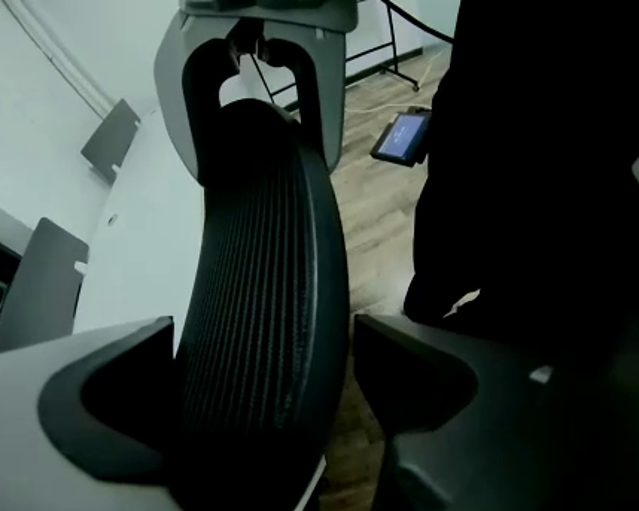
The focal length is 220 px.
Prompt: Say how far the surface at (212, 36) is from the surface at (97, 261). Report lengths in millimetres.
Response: 946 mm

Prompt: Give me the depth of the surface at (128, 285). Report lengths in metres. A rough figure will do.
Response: 0.53 m

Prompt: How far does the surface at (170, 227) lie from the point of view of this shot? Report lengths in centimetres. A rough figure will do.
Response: 59 cm

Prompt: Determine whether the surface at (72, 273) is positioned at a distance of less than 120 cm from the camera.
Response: yes

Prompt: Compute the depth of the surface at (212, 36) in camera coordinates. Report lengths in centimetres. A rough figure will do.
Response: 8 cm

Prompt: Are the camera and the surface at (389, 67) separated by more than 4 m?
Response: no

